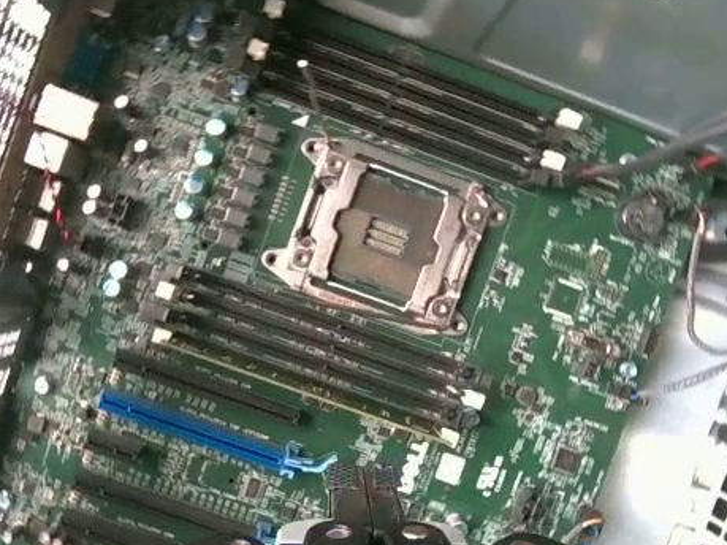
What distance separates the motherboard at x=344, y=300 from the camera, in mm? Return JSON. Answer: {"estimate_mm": 297}
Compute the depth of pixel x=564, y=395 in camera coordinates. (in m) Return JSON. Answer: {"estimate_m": 0.309}
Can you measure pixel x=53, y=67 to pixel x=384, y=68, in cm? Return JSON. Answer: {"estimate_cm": 14.8}
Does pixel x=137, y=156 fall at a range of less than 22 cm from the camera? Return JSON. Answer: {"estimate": false}
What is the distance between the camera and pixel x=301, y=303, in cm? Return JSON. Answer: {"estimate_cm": 29.6}
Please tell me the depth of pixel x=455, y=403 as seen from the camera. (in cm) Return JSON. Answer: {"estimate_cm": 30.1}
